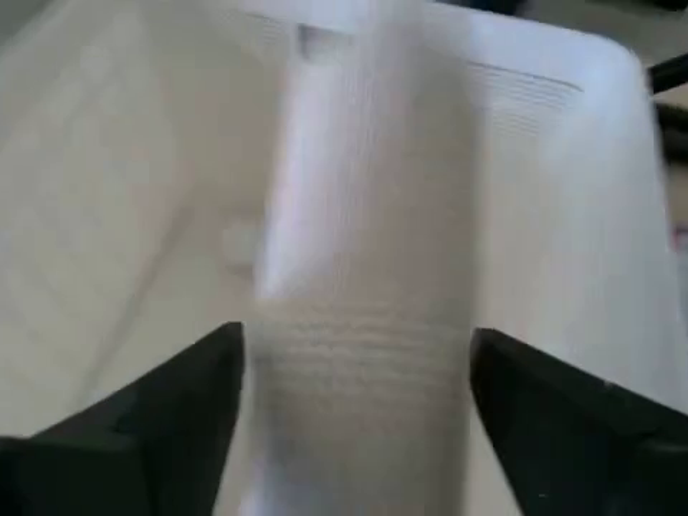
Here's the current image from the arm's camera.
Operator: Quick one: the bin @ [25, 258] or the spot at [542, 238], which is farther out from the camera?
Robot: The spot at [542, 238].
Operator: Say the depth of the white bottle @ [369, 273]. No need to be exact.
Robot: 11 cm.
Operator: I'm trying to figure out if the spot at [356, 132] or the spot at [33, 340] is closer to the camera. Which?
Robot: The spot at [356, 132].
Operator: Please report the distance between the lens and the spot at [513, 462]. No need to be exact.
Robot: 9 cm.
